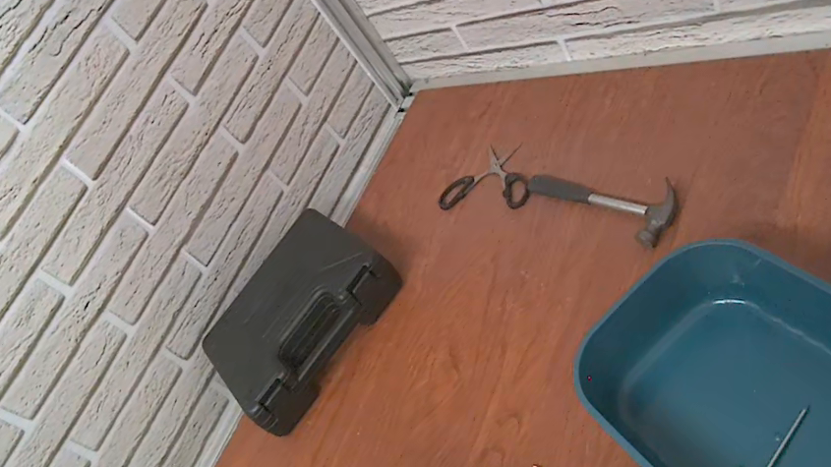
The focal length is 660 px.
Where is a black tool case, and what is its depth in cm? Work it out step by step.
Location: (323, 285)
Opposite edges: (237, 398), (358, 238)
Apparent span = √((358 - 237)² + (398 - 238)²) = 201 px
Actual span ≈ 23.3 cm
Depth = focal length × actual span / apparent span = 660 × 23.3 / 201 = 76.5 cm
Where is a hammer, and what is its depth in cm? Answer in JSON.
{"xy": [657, 215], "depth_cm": 60.6}
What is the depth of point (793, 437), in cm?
45.9
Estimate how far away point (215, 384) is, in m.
0.950
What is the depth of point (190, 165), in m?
0.872
